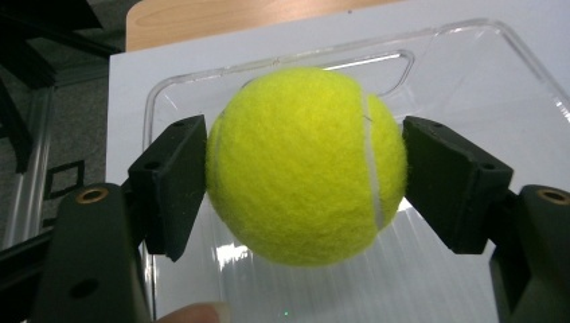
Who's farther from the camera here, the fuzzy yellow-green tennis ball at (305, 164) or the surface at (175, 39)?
The surface at (175, 39)
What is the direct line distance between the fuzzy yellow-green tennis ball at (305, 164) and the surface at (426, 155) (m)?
0.047 meters
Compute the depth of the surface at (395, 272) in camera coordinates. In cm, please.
15.7 centimeters
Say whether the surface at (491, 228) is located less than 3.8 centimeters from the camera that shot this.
No
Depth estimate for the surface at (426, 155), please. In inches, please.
3.6 inches
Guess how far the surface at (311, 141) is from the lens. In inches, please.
2.6 inches
